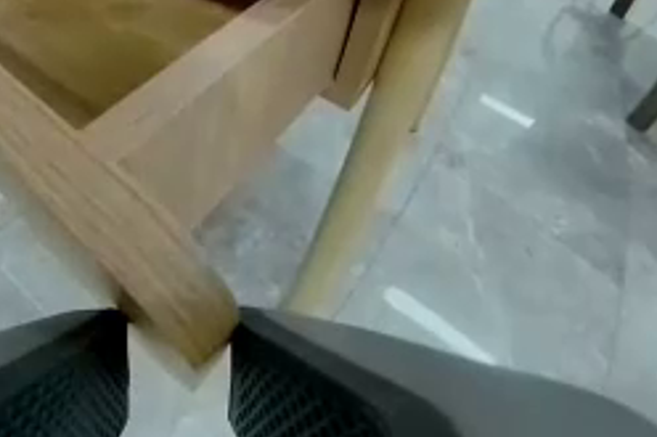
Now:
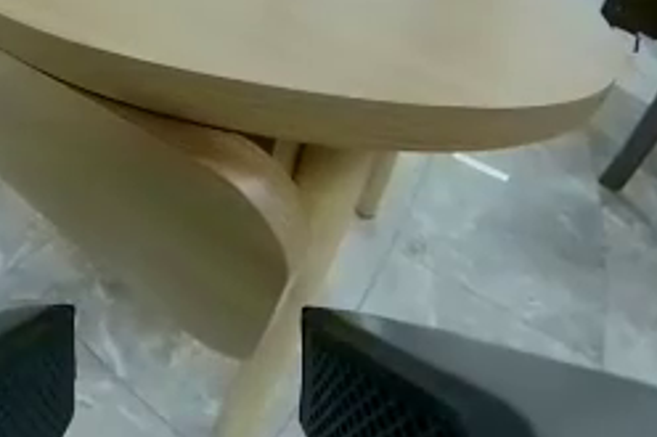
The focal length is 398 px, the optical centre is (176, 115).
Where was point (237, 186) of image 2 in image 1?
moved
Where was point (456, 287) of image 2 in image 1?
[491, 199]
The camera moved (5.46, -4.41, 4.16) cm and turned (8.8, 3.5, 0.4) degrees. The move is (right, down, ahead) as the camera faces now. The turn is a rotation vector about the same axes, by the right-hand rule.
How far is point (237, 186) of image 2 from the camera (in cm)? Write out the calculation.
Match in image 1: it moved, so can't triangulate
Depth ≈ 9.5 cm
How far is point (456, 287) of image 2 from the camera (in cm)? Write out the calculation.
Match in image 1: (491, 199)
Lens distortion: too large to triangulate
Depth ≈ 50.6 cm
